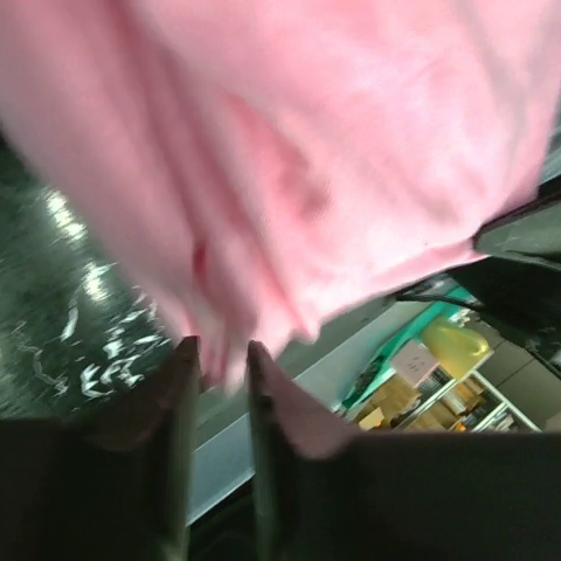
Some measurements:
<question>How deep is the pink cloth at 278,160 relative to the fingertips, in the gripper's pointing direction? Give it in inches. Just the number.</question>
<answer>1.5</answer>
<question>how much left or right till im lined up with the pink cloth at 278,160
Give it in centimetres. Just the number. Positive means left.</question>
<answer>-1.7</answer>
